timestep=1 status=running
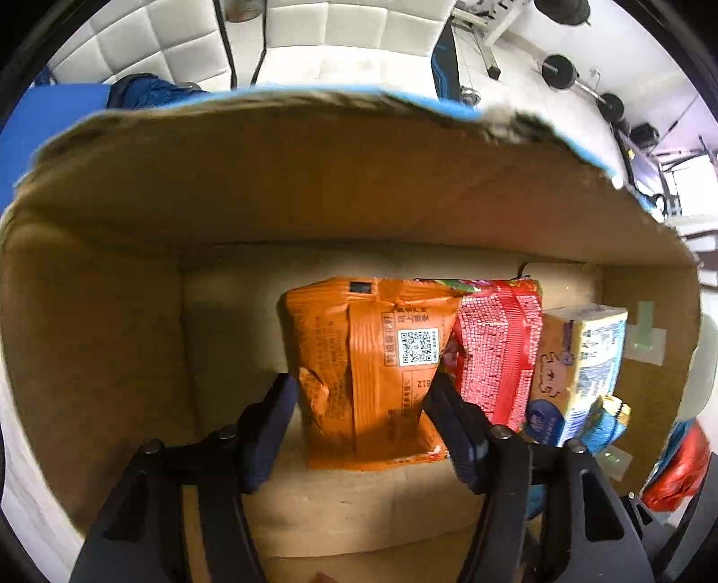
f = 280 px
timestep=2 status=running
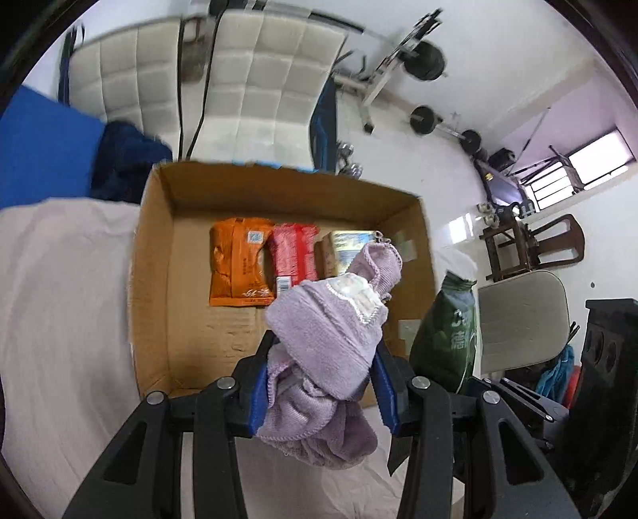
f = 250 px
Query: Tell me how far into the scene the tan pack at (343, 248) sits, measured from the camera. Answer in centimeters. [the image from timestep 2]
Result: I'd estimate 33.8 centimetres.
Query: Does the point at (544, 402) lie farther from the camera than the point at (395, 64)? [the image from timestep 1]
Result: No.
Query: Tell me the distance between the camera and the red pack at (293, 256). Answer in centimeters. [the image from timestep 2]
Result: It's 34.5 centimetres away.
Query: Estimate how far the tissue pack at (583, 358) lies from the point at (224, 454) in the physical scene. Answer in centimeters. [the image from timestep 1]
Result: About 16.7 centimetres, straight-line.
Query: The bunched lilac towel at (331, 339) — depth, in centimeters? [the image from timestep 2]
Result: Approximately 9.1 centimetres.
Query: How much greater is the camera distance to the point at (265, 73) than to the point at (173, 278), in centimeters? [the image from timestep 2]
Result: By about 32.5 centimetres.
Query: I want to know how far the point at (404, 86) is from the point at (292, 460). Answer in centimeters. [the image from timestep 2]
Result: It's about 245.2 centimetres.
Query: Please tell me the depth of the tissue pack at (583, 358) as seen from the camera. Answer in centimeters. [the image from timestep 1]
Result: Approximately 11.2 centimetres.
